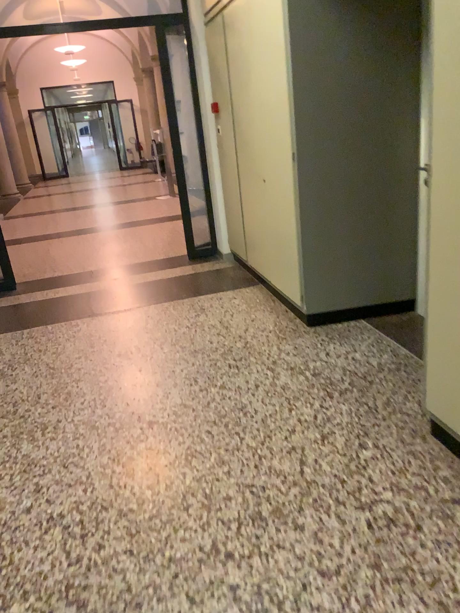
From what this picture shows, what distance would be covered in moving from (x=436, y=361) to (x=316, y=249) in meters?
1.44

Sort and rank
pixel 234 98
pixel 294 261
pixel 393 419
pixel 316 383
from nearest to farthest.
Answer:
pixel 393 419 → pixel 316 383 → pixel 294 261 → pixel 234 98

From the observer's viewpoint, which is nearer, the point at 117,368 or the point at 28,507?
the point at 28,507

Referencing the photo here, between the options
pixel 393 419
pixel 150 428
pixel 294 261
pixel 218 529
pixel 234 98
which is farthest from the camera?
pixel 234 98

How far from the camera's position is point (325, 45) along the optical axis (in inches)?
114

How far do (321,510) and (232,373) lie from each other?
1.20m

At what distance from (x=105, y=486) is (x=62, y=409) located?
797 millimetres

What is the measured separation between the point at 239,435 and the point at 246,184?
7.82ft

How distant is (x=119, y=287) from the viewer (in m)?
4.76

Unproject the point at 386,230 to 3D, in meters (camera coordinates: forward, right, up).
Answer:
(3.32, 1.03, 0.46)

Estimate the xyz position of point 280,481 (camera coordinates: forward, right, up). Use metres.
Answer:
(2.09, 0.21, -0.75)

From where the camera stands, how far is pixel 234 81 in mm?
3996

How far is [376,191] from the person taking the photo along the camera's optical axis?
323 centimetres

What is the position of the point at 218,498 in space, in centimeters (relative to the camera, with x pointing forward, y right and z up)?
(204, -4, -80)

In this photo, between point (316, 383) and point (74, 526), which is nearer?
point (74, 526)

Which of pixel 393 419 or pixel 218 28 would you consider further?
pixel 218 28

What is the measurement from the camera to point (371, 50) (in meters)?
2.94

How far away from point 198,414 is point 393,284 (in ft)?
5.49

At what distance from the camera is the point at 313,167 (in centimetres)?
313

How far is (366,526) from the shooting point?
1.81 meters

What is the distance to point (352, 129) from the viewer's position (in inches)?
121

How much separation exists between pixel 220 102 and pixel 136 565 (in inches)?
151

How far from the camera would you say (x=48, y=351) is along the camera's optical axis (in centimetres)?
361
